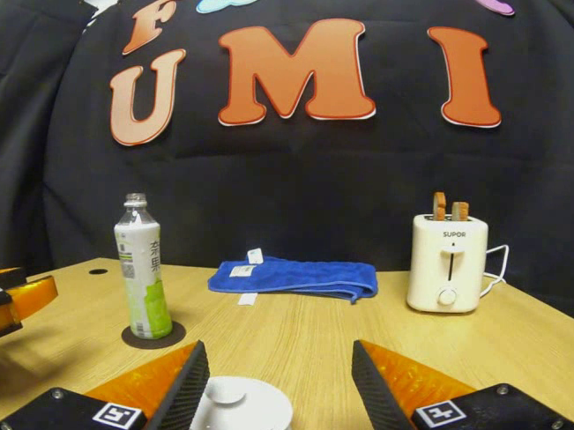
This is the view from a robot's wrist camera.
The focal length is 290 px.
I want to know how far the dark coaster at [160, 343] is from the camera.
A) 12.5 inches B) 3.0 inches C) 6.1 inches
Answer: A
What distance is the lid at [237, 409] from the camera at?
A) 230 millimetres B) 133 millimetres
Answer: B
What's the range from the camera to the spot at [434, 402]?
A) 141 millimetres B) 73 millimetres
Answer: B
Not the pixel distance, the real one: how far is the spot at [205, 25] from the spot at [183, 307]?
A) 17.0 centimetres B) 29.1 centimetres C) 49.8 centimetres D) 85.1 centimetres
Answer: D
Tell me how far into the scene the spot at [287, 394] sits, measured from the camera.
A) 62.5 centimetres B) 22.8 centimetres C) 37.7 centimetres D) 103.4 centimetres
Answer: B
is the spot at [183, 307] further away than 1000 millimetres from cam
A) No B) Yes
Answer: A
